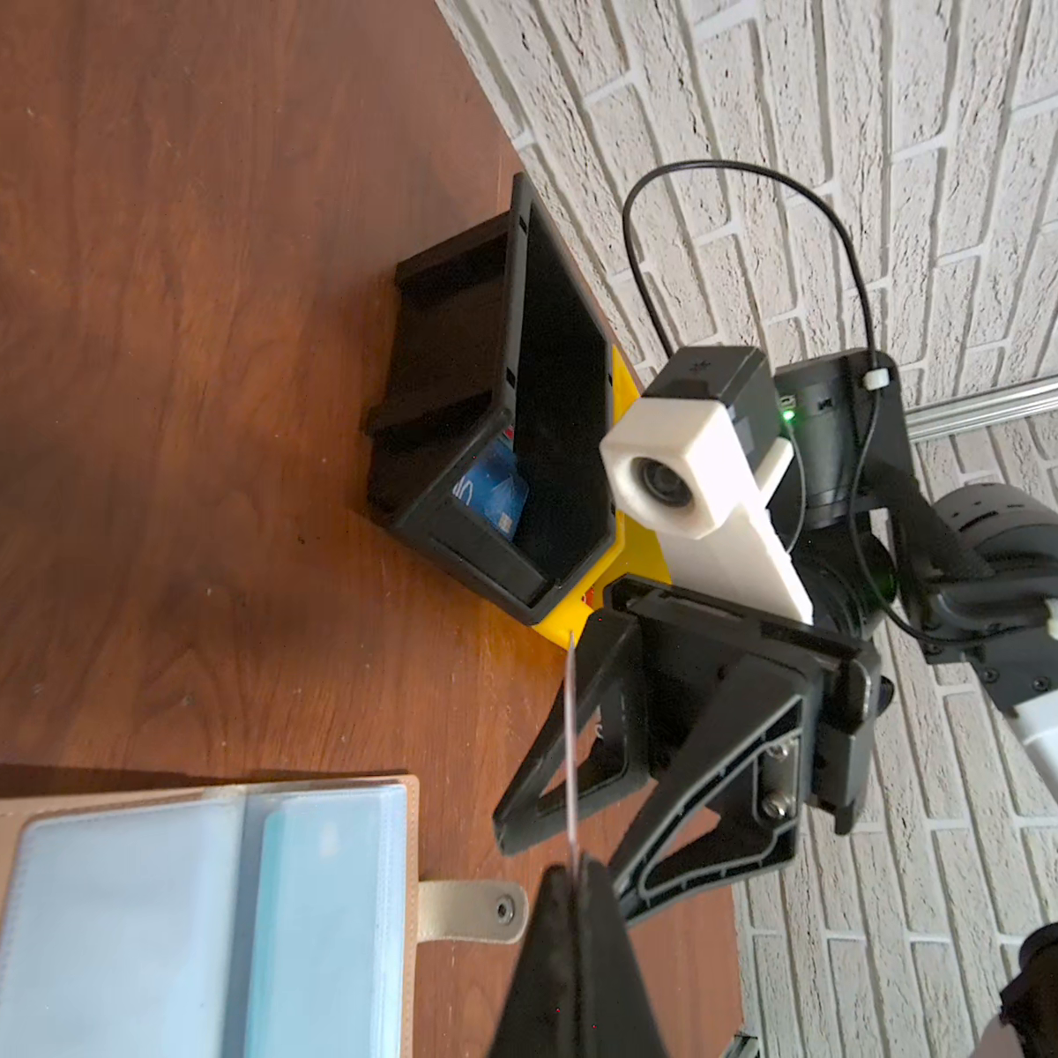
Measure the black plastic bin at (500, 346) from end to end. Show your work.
Actual size ≈ 17.9 cm
Opposite edges: (485, 222), (491, 599)
Apparent size = sqrt((491 - 485)^2 + (599 - 222)^2) = 377 px
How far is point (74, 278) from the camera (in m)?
0.173
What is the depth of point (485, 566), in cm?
29.0
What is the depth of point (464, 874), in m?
0.288
